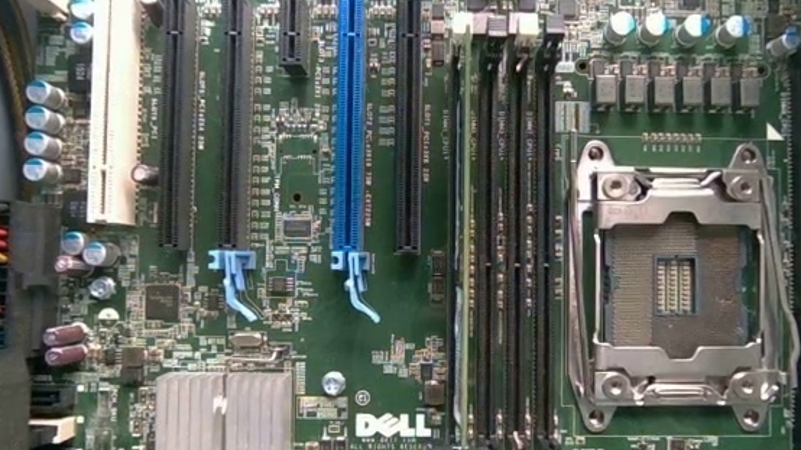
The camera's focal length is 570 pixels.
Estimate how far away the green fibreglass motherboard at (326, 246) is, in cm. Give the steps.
Actual size ≈ 25.8 cm
Edge pixels: (64, 247), (793, 245)
Size in the image = sqrt((793 - 64)^2 + (247 - 245)^2) = 729 px
Distance from the camera = focal length * actual size / size in the image = 570 * 25.8 / 729 = 20.2 cm
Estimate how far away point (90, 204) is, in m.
0.186
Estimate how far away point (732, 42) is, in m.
0.203
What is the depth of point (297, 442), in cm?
20.0
